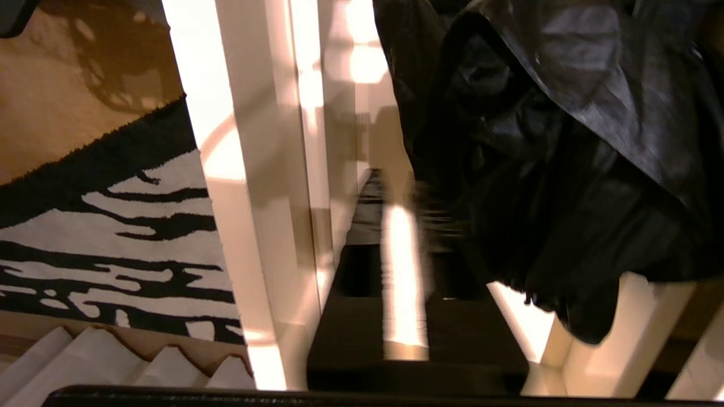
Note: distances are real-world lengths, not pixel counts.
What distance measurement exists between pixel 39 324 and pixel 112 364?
0.295 metres

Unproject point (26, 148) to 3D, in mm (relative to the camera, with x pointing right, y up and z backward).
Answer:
(-670, 108, -718)

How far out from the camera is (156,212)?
2.376 feet

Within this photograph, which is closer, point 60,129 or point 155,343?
point 60,129

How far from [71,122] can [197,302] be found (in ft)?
1.434

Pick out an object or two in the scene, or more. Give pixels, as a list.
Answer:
- rumpled umbrella fabric (566, 141)

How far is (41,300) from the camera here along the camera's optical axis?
961 millimetres

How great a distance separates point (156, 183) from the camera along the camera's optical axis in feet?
2.258

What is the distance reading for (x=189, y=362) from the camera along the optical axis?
930 mm

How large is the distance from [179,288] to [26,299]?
0.518 meters

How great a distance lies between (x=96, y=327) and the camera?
3.188 ft

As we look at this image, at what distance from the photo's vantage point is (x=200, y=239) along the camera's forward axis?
73.2cm

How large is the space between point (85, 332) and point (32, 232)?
11.82 inches

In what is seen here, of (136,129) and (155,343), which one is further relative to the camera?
(155,343)

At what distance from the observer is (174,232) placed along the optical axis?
0.738m

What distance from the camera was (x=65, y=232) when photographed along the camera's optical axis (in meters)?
0.812

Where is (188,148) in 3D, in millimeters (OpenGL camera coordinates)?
(-309, 96, -640)
